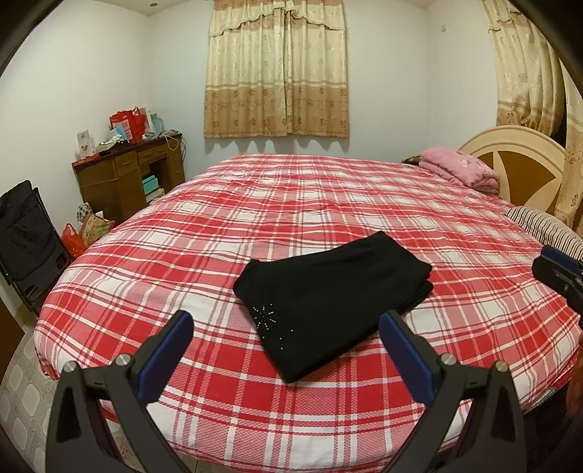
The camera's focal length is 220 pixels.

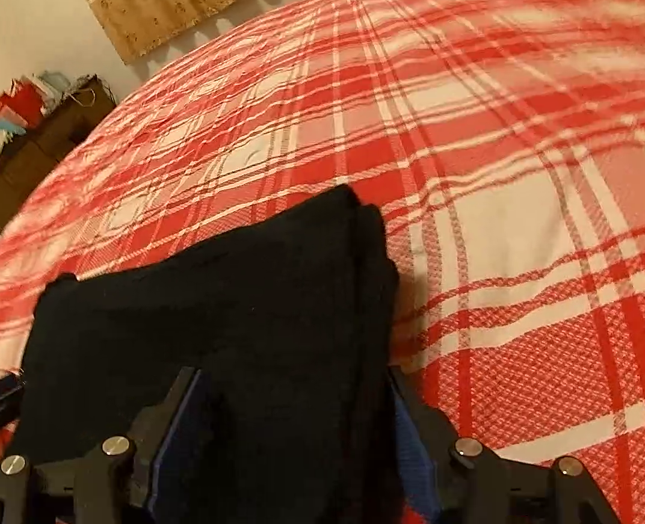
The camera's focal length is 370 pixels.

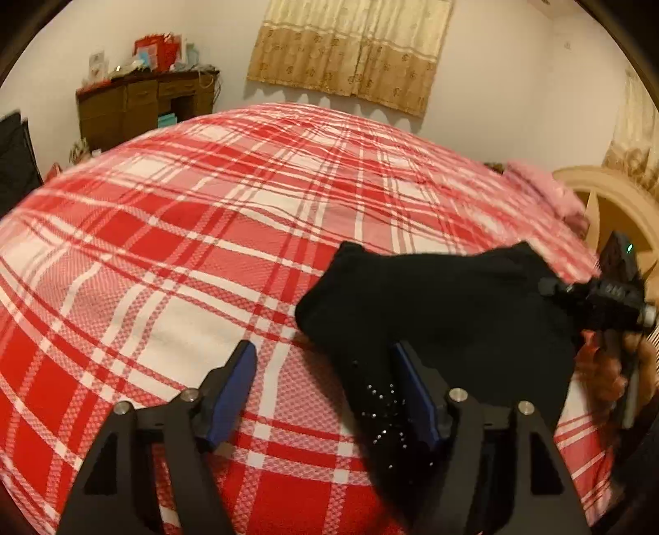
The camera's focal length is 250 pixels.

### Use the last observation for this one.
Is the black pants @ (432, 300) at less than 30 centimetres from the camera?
yes

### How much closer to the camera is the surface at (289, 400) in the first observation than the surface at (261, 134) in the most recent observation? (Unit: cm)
18.0 centimetres

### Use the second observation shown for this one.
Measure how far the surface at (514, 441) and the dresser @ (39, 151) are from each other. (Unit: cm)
around 226.1 centimetres

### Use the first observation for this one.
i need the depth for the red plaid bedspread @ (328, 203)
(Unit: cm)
around 60.5 centimetres

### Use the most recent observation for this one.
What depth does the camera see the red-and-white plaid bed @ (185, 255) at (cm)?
around 14.1 centimetres

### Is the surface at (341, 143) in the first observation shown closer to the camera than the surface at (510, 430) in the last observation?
no

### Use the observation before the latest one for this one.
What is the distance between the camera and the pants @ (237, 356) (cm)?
around 11.9 centimetres

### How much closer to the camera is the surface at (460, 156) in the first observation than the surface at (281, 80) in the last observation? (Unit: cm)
52.8 centimetres

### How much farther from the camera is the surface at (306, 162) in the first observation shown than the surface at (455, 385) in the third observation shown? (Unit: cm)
103.7 centimetres

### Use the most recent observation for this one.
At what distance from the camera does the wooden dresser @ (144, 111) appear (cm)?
around 94.5 centimetres

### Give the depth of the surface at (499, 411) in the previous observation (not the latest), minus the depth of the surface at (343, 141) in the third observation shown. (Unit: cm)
-38.1 centimetres

